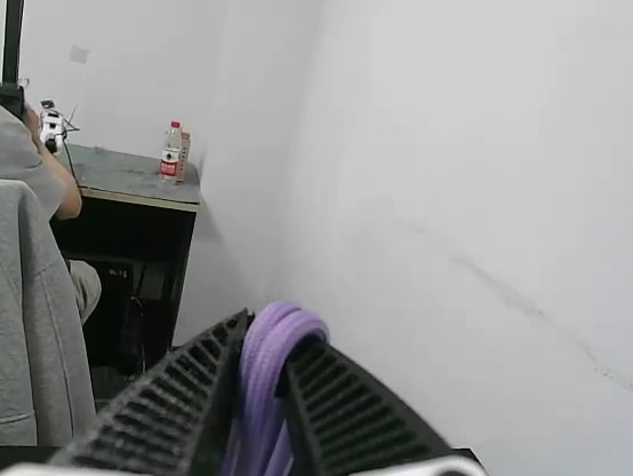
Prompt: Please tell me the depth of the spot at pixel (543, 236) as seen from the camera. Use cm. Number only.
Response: 64.1

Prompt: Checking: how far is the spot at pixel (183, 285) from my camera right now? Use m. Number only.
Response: 1.959

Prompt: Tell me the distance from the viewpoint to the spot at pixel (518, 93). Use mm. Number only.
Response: 716

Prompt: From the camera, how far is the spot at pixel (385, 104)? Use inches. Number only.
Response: 44.4

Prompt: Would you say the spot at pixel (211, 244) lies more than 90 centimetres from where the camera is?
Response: yes

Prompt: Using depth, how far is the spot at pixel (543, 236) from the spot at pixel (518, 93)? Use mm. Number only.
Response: 208

